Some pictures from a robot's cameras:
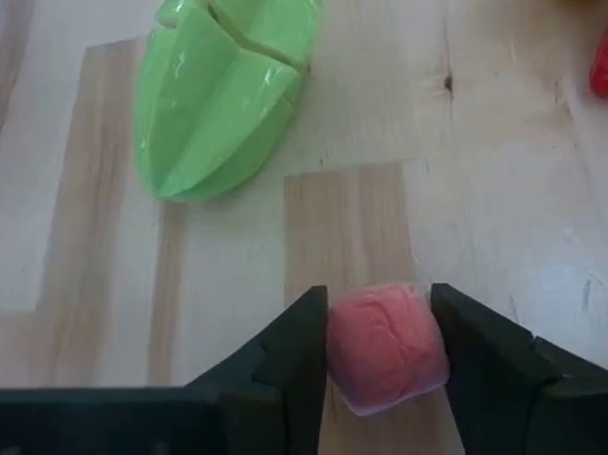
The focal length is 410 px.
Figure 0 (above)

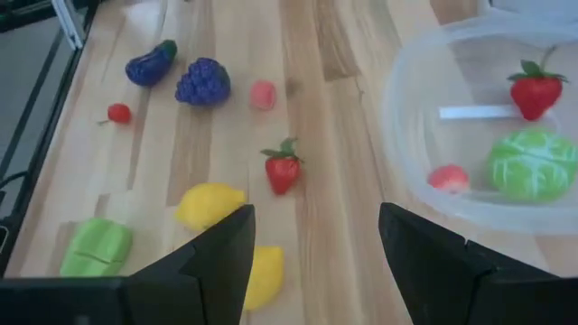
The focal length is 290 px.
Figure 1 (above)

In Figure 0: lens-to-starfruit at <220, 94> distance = 5 inches
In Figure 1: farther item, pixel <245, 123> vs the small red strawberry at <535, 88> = pixel <245, 123>
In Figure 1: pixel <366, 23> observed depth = 13 inches
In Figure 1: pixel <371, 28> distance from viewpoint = 13 inches
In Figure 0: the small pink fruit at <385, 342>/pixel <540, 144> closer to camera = the small pink fruit at <385, 342>
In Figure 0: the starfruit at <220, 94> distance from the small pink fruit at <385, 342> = 3 inches
